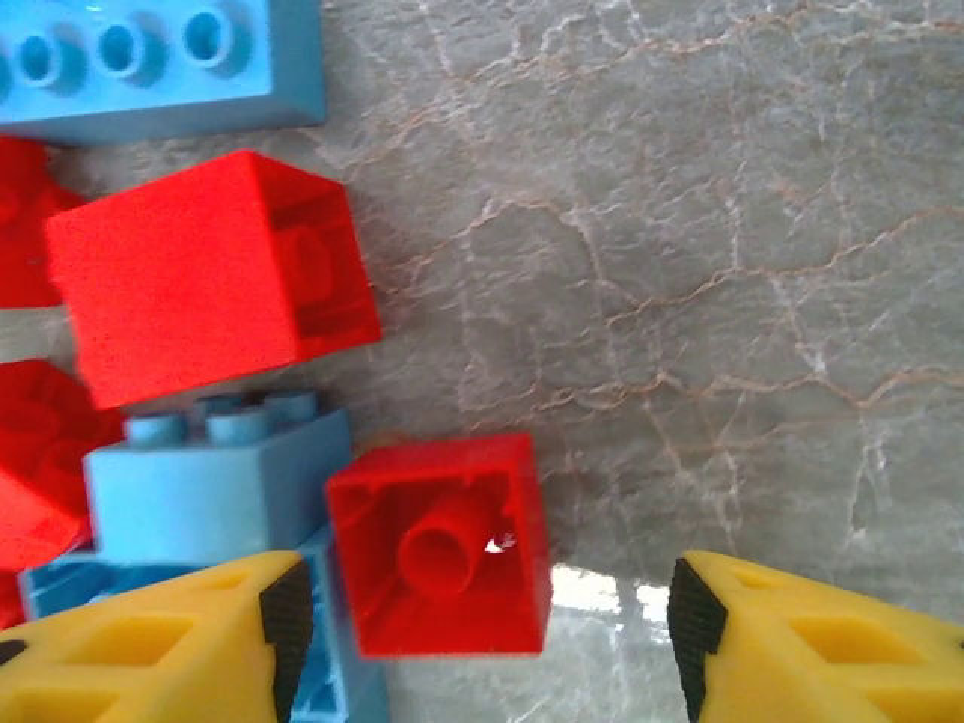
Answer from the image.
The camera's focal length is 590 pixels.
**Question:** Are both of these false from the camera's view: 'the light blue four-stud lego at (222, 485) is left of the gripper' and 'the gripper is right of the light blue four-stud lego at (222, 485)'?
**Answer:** no

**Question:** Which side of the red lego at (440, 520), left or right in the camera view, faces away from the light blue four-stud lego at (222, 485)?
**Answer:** right

